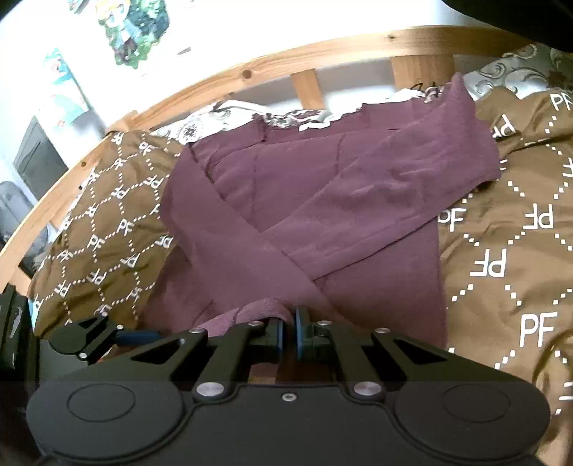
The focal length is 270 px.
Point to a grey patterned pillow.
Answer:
(515, 68)

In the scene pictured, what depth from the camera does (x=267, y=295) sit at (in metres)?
0.265

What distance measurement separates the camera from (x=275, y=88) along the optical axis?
1.600 ft

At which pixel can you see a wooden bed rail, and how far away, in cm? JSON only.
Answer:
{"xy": [250, 72], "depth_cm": 44.7}

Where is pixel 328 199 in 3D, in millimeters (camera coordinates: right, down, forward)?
(44, -54, 295)

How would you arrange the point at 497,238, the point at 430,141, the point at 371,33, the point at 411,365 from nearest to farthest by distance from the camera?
the point at 411,365, the point at 497,238, the point at 430,141, the point at 371,33

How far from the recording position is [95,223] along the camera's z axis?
0.403 metres

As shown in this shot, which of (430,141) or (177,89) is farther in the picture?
(177,89)

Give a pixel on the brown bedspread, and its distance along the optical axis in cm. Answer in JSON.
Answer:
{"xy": [508, 251], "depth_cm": 17.7}

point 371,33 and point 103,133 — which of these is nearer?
point 371,33

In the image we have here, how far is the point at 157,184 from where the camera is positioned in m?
0.453

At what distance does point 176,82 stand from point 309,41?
0.364m

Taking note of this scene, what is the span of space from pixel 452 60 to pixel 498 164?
299mm

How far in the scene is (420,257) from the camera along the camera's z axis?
0.227m

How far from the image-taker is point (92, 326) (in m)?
0.215

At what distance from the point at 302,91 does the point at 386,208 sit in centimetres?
34.4

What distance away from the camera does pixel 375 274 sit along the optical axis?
9.57 inches

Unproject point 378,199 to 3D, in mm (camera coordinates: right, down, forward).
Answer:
(89, -48, 258)

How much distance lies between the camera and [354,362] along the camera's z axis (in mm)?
68

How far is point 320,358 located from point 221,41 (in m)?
0.645
